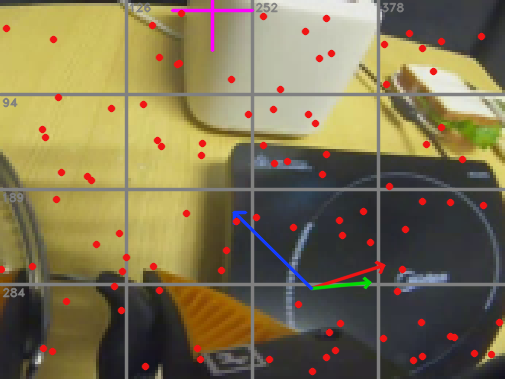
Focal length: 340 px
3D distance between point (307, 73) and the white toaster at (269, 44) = 0.044 m.
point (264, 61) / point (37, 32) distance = 0.329 m.
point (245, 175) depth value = 0.234 m.
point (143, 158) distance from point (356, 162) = 0.183 m.
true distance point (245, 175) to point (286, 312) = 0.107 m.
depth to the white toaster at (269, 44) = 0.218 m.
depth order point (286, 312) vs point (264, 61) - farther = Point (264, 61).
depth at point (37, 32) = 0.337 m.
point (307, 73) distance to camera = 0.248 m.
